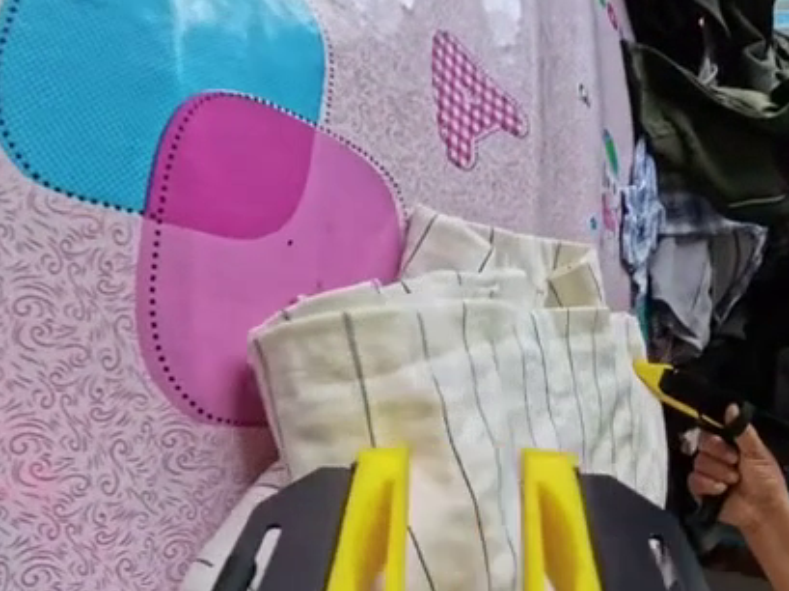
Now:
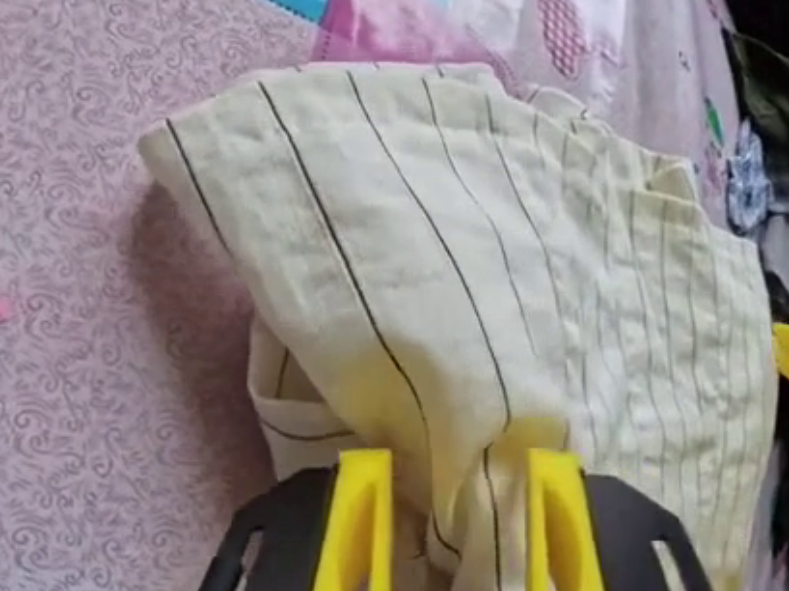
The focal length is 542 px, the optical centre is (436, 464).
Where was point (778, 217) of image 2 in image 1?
[669, 239]
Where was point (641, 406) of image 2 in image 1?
hidden
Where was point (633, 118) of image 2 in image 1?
[533, 195]
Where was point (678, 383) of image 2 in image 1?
hidden
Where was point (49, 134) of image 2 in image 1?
out of view
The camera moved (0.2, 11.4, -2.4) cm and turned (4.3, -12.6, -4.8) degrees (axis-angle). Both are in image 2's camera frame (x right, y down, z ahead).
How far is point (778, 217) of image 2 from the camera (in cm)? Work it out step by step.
Same point in image 1: (669, 239)
Lens distortion: too large to triangulate
Depth ≈ 59.5 cm
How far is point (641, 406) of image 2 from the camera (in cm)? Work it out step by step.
Same point in image 1: hidden, so can't triangulate
Depth ≈ 29.0 cm
